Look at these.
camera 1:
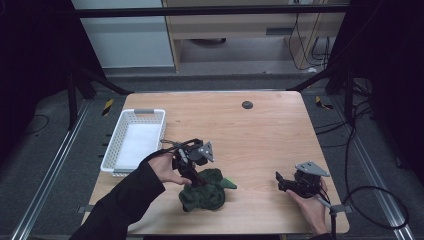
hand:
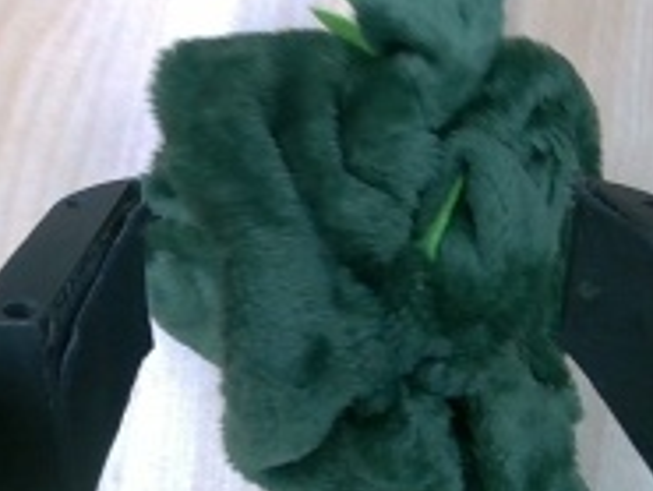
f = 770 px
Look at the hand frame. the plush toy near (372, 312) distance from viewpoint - 5 inches
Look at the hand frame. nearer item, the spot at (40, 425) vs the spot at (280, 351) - the spot at (40, 425)
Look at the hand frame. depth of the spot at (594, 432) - 9 inches
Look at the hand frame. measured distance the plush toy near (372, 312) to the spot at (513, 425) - 1 inch
